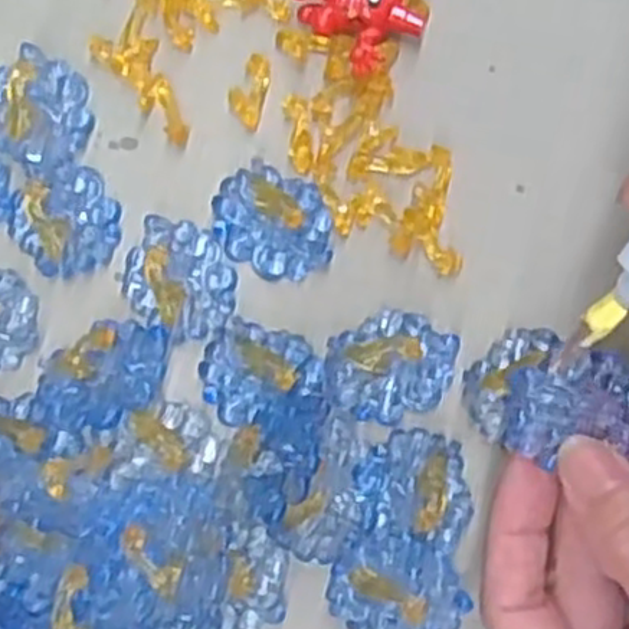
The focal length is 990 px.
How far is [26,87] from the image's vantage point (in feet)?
0.98

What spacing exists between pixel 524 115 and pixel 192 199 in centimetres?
10.6

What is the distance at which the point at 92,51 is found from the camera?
0.31 meters

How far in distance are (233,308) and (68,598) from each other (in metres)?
0.09

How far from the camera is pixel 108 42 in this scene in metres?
0.31

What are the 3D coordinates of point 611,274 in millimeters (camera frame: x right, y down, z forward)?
(90, -12, 295)

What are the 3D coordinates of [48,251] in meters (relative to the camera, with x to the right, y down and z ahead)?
(-0.078, -0.019, 0.297)

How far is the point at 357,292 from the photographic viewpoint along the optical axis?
299 millimetres

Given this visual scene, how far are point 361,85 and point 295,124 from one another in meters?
0.02

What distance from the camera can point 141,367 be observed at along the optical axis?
11.22 inches

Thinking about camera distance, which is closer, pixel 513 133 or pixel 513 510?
pixel 513 510

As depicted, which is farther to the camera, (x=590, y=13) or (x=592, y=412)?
(x=590, y=13)

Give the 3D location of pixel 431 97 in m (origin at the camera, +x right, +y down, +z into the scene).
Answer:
(0.036, -0.068, 0.305)

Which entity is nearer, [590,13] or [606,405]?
[606,405]

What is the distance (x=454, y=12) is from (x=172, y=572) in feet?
0.62

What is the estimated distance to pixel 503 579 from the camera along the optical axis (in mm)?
244

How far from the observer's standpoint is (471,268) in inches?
11.67

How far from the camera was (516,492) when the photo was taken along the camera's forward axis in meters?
0.25

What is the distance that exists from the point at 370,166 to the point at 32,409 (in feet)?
0.40

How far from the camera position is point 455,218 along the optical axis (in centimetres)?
29.8

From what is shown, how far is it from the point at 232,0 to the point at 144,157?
0.06m
